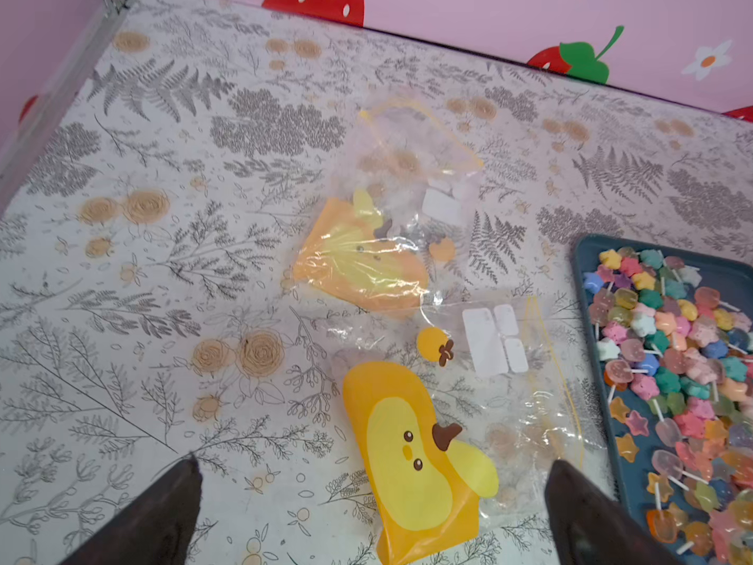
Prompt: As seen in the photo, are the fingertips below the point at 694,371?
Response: Yes.

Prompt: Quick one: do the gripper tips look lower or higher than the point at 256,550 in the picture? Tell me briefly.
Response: In the picture, the gripper tips appear higher than the point at 256,550.

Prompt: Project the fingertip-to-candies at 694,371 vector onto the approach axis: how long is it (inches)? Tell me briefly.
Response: That'd be 7.6in.

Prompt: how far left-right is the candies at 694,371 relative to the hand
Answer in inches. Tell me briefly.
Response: 11.7in right, roughly.

